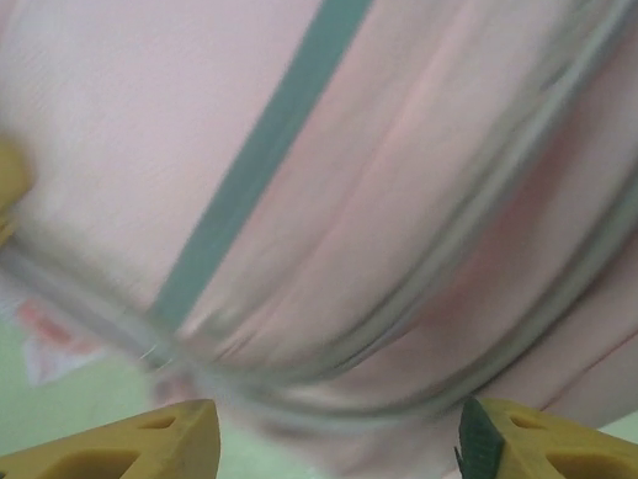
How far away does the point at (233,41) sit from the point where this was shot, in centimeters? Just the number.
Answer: 12.7
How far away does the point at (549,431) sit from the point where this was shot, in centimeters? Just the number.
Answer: 7.4
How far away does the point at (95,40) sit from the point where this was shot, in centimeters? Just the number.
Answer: 13.9
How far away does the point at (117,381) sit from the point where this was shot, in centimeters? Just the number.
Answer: 24.2
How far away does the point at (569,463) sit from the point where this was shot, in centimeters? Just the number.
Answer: 6.9
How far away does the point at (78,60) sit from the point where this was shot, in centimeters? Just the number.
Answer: 14.2
